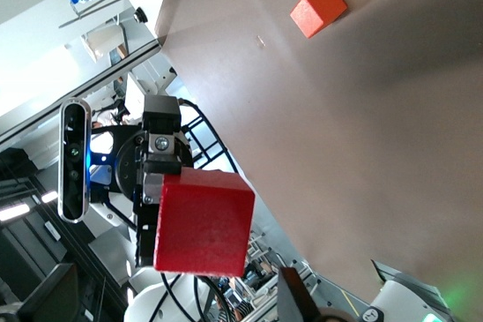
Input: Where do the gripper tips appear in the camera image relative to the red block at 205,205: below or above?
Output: below
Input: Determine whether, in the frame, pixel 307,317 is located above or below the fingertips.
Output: below
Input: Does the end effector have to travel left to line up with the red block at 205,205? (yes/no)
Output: no
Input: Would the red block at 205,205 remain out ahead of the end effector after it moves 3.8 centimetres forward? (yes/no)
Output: yes
